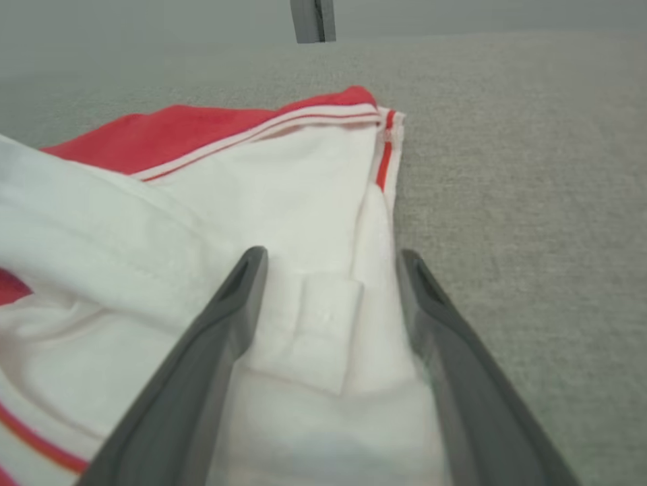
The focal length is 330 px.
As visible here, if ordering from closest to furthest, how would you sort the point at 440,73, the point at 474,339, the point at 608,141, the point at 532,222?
the point at 474,339 → the point at 532,222 → the point at 608,141 → the point at 440,73

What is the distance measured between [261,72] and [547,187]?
0.183 m

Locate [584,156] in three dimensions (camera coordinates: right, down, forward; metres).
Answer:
(0.110, -0.036, 0.132)

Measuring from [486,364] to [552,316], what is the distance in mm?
42

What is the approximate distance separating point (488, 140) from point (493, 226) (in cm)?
5.1

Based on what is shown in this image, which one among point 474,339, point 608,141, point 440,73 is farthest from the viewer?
point 440,73

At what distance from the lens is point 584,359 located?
87 mm

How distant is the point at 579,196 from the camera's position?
0.120 metres

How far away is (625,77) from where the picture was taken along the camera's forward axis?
0.554 ft

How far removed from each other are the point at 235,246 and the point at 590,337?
11.3 cm

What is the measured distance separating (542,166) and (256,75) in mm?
177

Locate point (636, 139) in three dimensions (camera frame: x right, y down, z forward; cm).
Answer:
(13.9, -4.6, 13.6)

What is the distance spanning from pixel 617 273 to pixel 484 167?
60mm

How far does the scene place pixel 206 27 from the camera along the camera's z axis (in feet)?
1.734

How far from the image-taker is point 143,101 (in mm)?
210

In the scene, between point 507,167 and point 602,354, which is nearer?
point 602,354

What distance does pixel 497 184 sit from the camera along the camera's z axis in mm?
128

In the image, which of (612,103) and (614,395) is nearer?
(614,395)

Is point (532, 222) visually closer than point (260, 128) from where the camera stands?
Yes

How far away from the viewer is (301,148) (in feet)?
0.455

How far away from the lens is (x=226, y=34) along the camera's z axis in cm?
53.3

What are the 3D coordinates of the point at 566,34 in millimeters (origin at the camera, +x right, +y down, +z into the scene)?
(164, -141, 209)

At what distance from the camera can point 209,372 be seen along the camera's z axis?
70 millimetres
